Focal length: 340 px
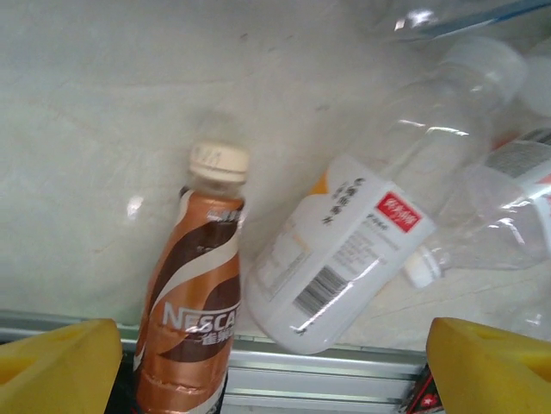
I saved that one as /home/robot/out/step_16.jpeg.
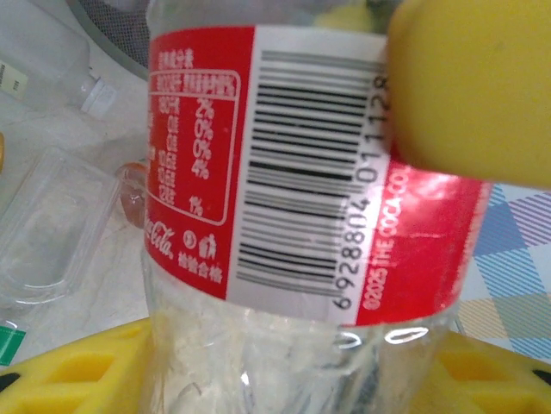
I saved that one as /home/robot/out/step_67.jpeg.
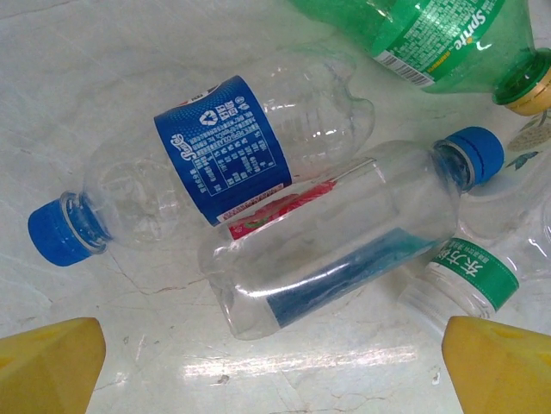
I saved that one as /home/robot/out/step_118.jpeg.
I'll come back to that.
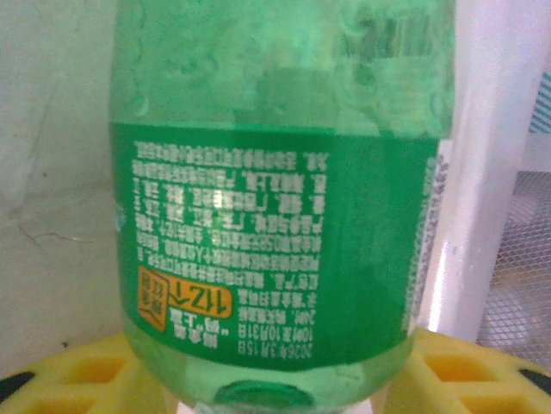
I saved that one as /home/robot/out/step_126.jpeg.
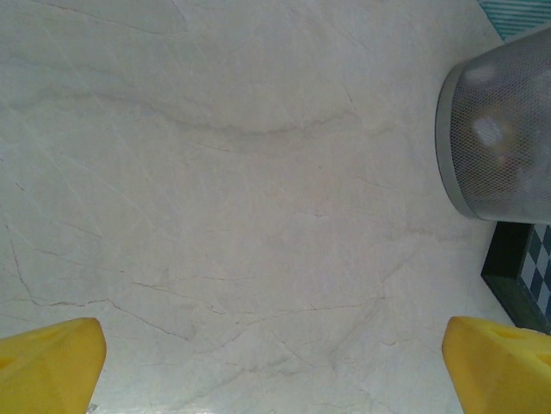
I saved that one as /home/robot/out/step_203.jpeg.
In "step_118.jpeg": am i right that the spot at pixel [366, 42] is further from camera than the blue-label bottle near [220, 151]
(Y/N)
Y

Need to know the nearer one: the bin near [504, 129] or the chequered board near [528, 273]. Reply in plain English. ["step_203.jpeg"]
Between the bin near [504, 129] and the chequered board near [528, 273], the one closer to the camera is the bin.

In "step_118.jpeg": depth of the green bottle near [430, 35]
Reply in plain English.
The green bottle near [430, 35] is at a depth of 0.152 m.

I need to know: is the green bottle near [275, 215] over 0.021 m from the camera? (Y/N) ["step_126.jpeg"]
Y

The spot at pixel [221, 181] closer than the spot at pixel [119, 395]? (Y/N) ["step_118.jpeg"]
Y

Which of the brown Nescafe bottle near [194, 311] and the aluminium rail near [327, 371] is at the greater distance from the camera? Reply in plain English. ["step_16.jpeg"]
As for the brown Nescafe bottle near [194, 311] and the aluminium rail near [327, 371], the farther away is the aluminium rail.

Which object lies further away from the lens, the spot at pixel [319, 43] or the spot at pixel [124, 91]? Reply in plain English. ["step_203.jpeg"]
Of the spot at pixel [319, 43] and the spot at pixel [124, 91], the one farther from the camera is the spot at pixel [319, 43].

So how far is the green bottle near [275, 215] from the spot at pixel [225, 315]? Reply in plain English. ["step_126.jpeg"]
A straight line from the green bottle near [275, 215] to the spot at pixel [225, 315] would be 0.019 m long.

